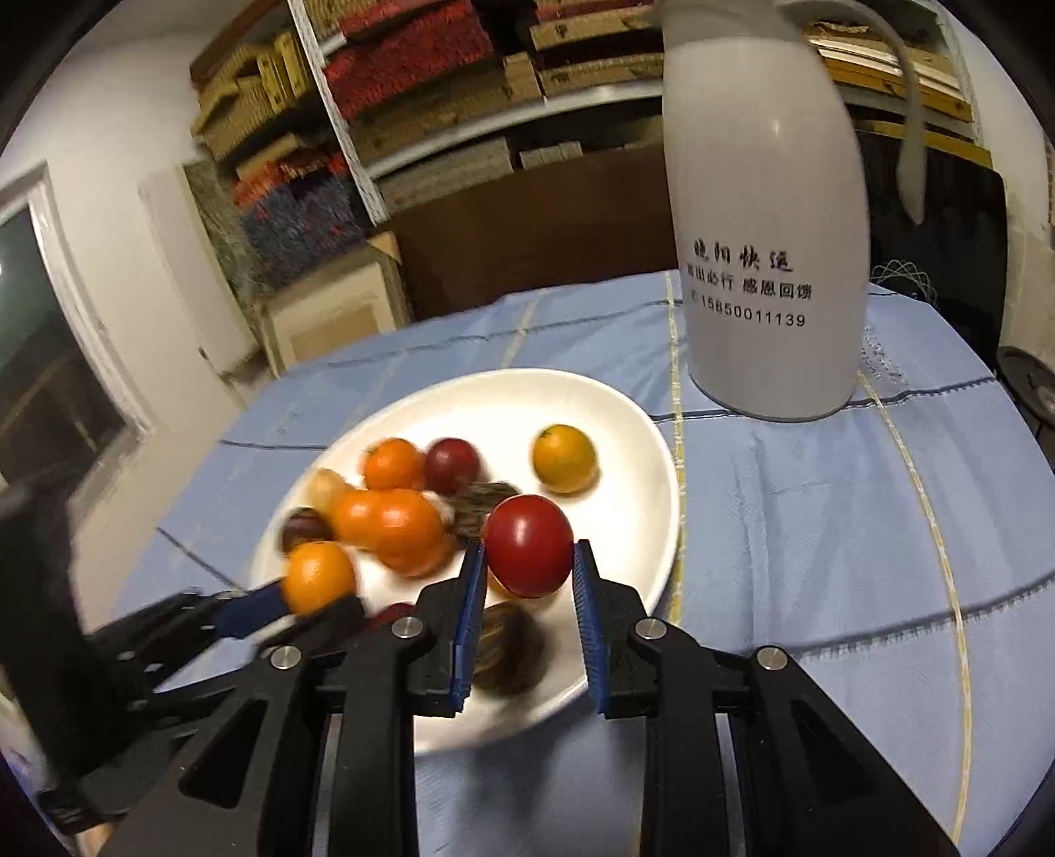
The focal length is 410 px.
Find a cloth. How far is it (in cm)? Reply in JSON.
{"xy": [811, 552], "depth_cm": 16.2}
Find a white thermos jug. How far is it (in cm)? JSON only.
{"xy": [763, 155], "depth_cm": 13.8}
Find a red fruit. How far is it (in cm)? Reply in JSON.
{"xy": [529, 542], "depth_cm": 11.4}
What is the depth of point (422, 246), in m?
0.99
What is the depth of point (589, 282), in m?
0.98
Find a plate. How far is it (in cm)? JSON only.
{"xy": [628, 516], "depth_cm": 19.9}
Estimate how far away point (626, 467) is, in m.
0.22
